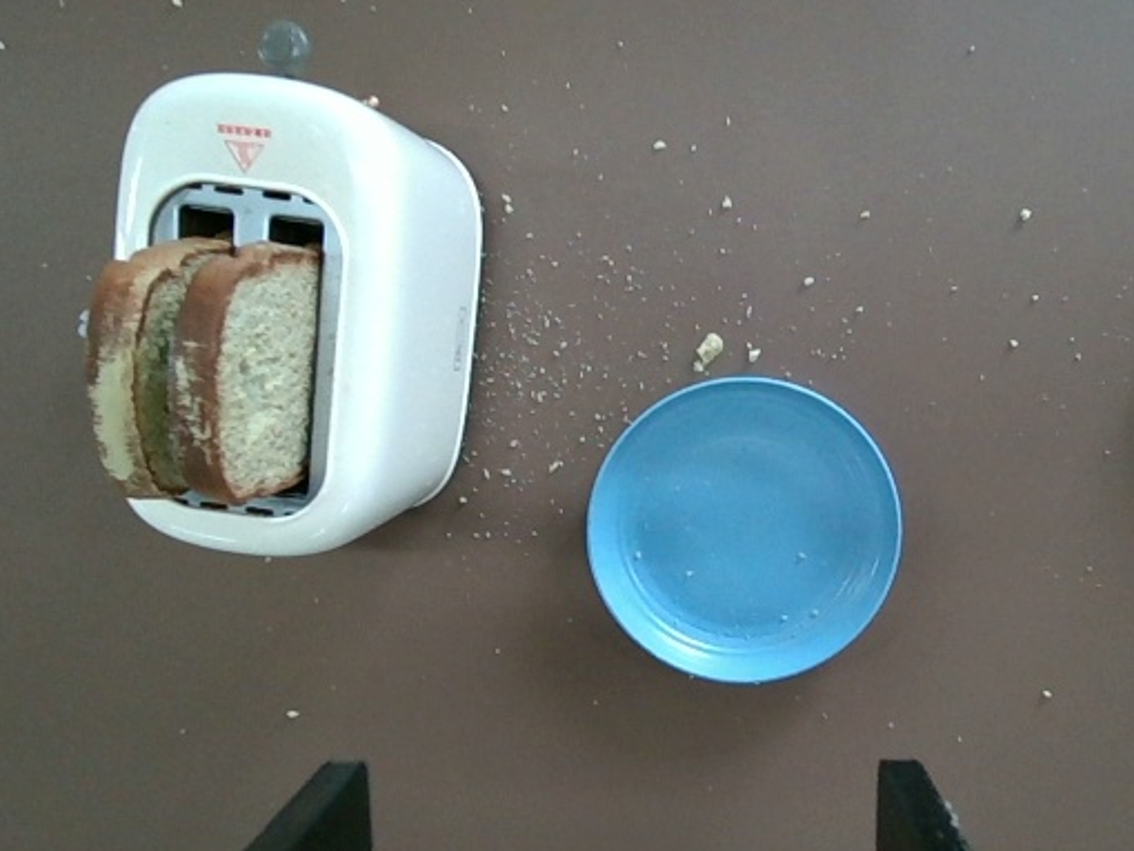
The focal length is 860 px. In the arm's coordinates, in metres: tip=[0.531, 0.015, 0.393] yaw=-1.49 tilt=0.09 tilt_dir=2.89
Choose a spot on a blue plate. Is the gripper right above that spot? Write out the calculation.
Blue plate: pixel (745, 509)
Where the gripper would land: (683, 444)
Error right in the image ≈ 0.040 m
Error up in the image ≈ -0.044 m
Image right, in the arm's axes = (cos(yaw), sin(yaw)) = (cos(-1.49), sin(-1.49)) = (0.081, -0.997)
Image up, in the arm's axes = (-sin(yaw), cos(yaw)) = (0.997, 0.081)
Move = error right × image right + error up × image up = 0.040 × (0.081, -0.997) + (-0.044) × (0.997, 0.081) = (-0.041, -0.043) m
Target = tip + move = (0.531, 0.015) + (-0.041, -0.043) = (0.490, -0.028) m
Distance to move = √((-0.041)² + (-0.043)²) = 0.059 m
Lined up (within 0.02 m)? 0.059 ≥ 0.02, so no
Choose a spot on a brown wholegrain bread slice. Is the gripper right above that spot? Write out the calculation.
Brown wholegrain bread slice: pixel (143, 287)
Where the gripper would land: (683, 444)
Error right in the image ≈ -0.200 m
Error up in the image ≈ 0.099 m
Image right, in the arm's axes = (cos(yaw), sin(yaw)) = (cos(-1.49), sin(-1.49)) = (0.081, -0.997)
Image up, in the arm's axes = (-sin(yaw), cos(yaw)) = (0.997, 0.081)
Move = error right × image right + error up × image up = -0.200 × (0.081, -0.997) + 0.099 × (0.997, 0.081) = (0.083, 0.207) m
Target = tip + move = (0.531, 0.015) + (0.083, 0.207) = (0.614, 0.222) m
Distance to move = √(0.083² + 0.207²) = 0.223 m
Lined up (within 0.02 m)? 0.223 ≥ 0.02, so no
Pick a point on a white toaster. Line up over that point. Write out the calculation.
White toaster: pixel (256, 156)
Where the gripper would land: (683, 444)
Error right in the image ≈ -0.182 m
Error up in the image ≈ 0.157 m
Image right, in the arm's axes = (cos(yaw), sin(yaw)) = (cos(-1.49), sin(-1.49)) = (0.081, -0.997)
Image up, in the arm's axes = (-sin(yaw), cos(yaw)) = (0.997, 0.081)
Move = error right × image right + error up × image up = -0.182 × (0.081, -0.997) + 0.157 × (0.997, 0.081) = (0.142, 0.194) m
Target = tip + move = (0.531, 0.015) + (0.142, 0.194) = (0.673, 0.209) m
Distance to move = √(0.142² + 0.194²) = 0.240 m
Lined up already (within 0.02 m)? 0.240 ≥ 0.02, so no
